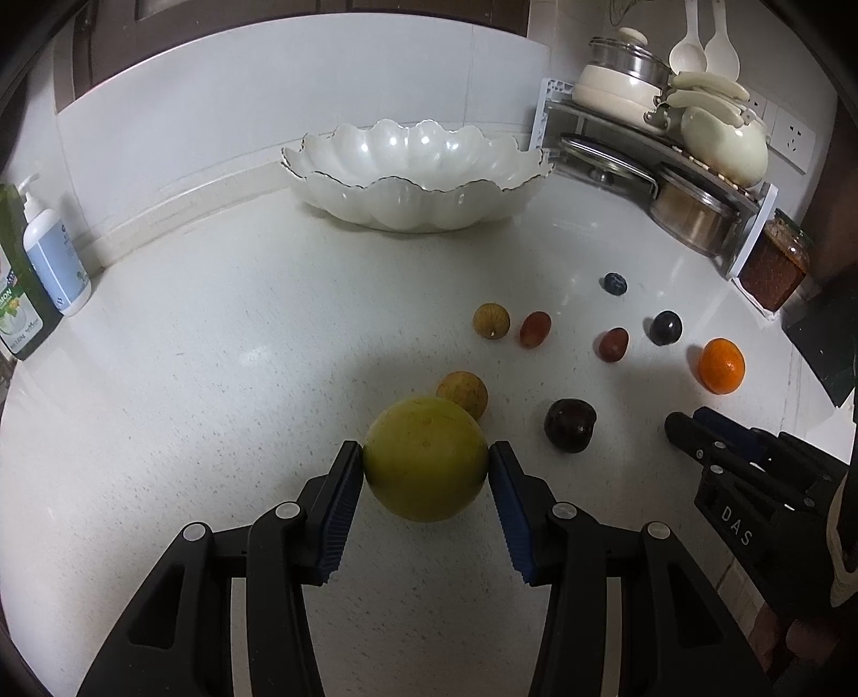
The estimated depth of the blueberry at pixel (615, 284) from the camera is 0.246 m.
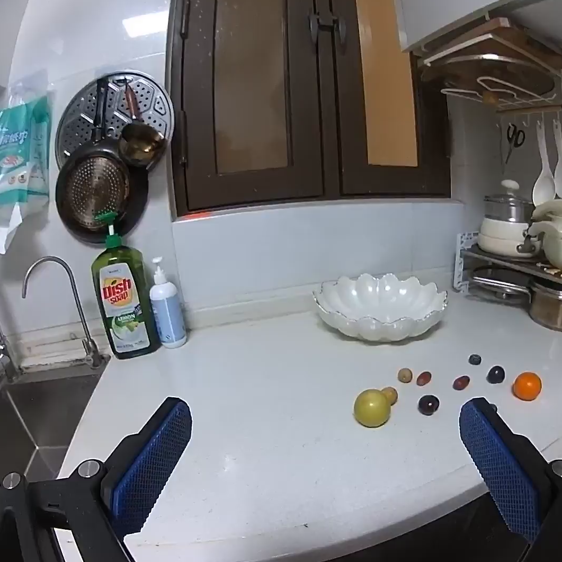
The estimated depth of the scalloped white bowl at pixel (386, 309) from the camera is 0.761 m.
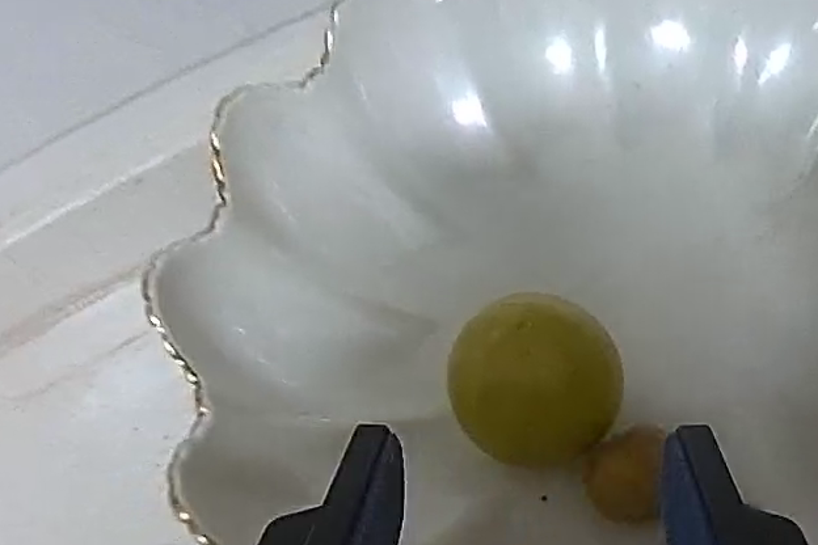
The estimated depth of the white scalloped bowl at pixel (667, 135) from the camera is 0.300 m.
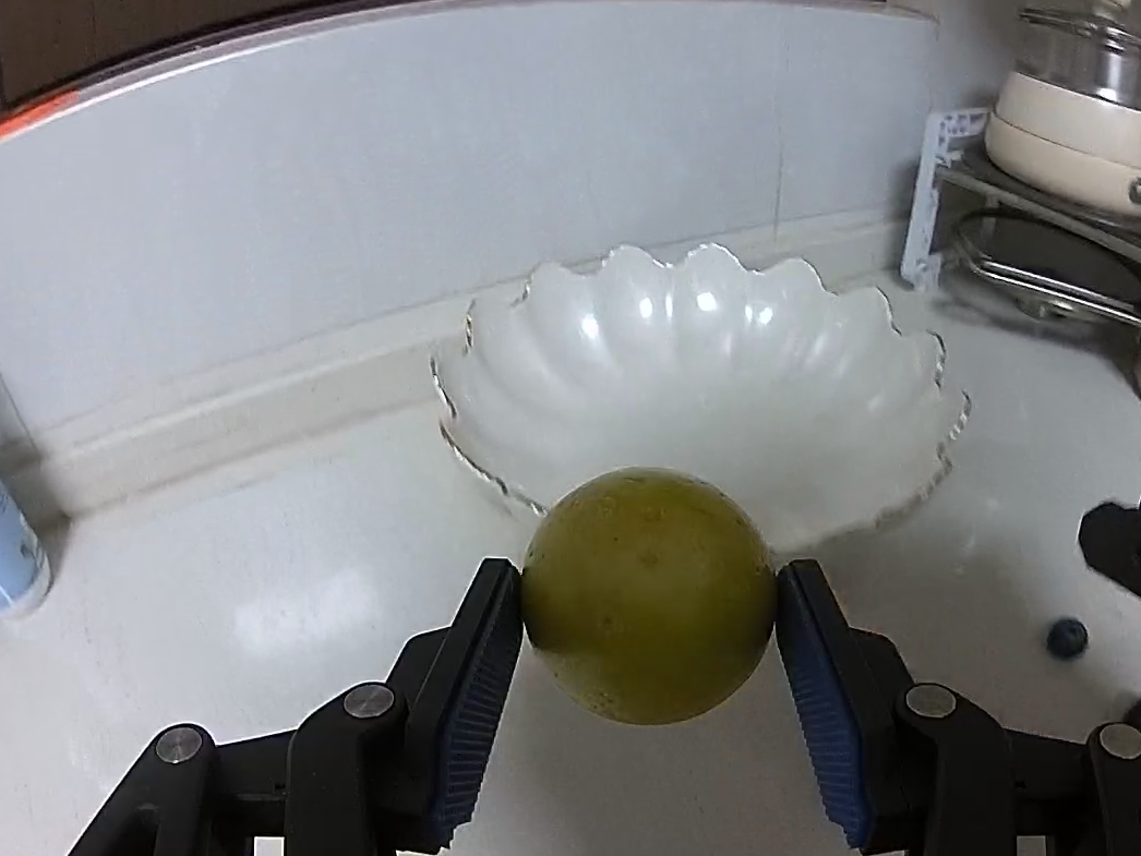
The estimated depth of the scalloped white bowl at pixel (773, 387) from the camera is 0.436 m.
